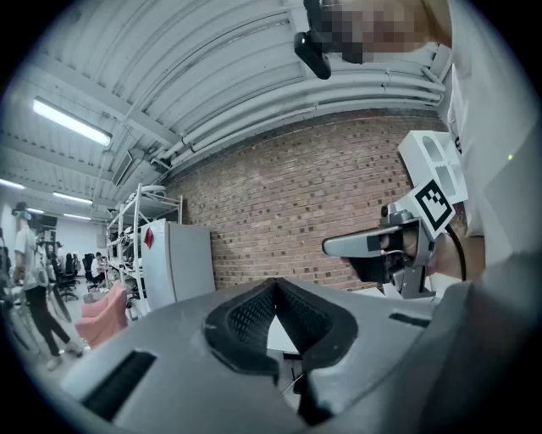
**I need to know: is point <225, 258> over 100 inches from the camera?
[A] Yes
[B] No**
B

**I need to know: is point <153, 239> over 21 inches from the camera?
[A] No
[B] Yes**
B

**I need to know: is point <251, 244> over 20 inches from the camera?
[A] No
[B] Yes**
B

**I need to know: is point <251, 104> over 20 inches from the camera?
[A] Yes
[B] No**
A

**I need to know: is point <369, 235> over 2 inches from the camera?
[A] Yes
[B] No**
A

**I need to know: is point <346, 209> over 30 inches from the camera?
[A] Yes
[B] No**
A

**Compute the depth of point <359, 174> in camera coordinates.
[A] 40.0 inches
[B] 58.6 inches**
A

